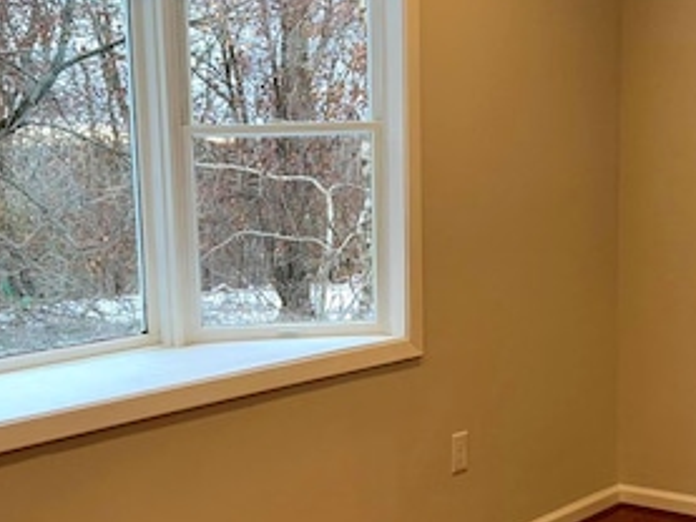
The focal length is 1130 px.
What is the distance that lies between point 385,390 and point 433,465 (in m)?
0.32

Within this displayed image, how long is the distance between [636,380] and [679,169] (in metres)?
0.74

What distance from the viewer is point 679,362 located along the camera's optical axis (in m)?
3.80

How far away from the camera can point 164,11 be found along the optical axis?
2.93 meters

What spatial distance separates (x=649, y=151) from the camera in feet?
12.5

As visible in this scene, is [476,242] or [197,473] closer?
[197,473]

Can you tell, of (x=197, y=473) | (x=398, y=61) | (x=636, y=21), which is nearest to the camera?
(x=197, y=473)

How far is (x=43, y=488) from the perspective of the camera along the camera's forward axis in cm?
227

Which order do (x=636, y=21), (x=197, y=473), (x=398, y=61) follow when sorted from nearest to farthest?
(x=197, y=473) < (x=398, y=61) < (x=636, y=21)

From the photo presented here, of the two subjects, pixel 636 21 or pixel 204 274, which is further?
pixel 636 21

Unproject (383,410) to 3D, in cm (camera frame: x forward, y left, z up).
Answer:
(303, -9, -40)

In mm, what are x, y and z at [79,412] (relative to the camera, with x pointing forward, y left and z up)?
(2310, 550, -312)

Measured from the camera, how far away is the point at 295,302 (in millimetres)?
3148

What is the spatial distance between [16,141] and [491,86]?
1354 mm

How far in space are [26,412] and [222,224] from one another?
928 mm

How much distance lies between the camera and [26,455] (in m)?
2.23

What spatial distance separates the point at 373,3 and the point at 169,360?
3.67 ft

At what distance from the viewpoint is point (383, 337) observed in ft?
10.2

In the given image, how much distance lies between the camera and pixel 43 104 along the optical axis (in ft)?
9.10

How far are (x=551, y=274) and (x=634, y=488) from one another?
91cm

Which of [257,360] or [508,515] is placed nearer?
[257,360]

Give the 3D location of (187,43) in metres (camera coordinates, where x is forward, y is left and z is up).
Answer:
(2.97, 0.42, 0.56)

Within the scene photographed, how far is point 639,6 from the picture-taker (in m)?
3.79
